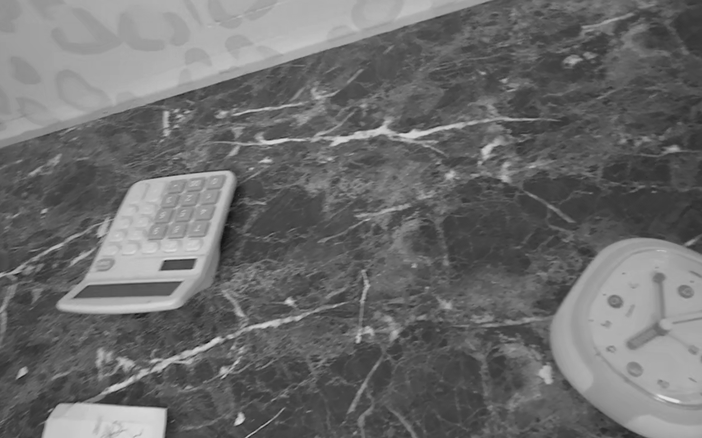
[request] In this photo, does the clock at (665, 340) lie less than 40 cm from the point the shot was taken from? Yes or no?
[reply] yes
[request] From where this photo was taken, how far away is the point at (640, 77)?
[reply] approx. 33 cm
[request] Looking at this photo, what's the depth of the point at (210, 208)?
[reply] approx. 36 cm
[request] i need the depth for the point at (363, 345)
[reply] approx. 29 cm
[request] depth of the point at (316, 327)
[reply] approx. 30 cm
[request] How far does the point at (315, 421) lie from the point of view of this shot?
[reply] approx. 27 cm
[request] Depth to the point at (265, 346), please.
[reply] approx. 31 cm
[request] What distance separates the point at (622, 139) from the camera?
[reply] approx. 31 cm
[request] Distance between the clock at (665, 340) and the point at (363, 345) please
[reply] approx. 18 cm
